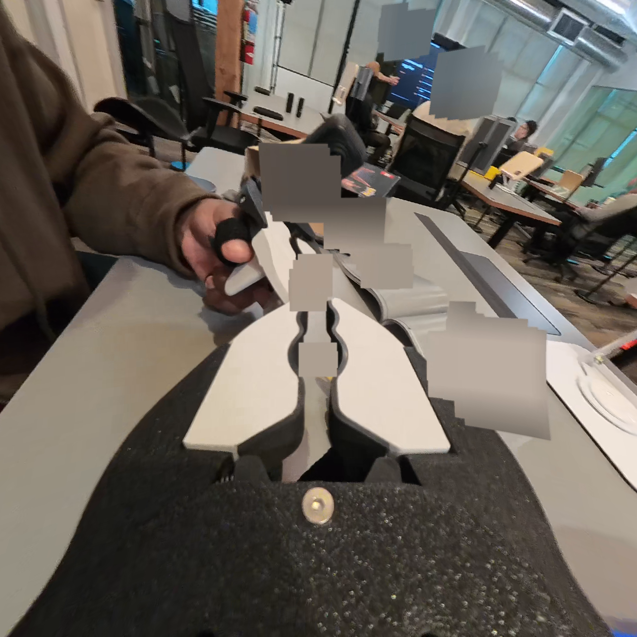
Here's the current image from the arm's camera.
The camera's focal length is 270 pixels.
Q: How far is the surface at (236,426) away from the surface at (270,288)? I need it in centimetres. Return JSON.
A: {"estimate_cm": 18.2}
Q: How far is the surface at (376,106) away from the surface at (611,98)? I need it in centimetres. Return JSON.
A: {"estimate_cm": 471.5}
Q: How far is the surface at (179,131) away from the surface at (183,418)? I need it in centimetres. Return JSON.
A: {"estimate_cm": 52.0}
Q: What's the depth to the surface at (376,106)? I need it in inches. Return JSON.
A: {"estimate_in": 158.1}
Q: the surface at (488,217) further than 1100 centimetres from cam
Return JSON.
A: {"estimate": false}
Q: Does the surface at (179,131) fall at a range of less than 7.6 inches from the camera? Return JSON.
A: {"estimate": false}
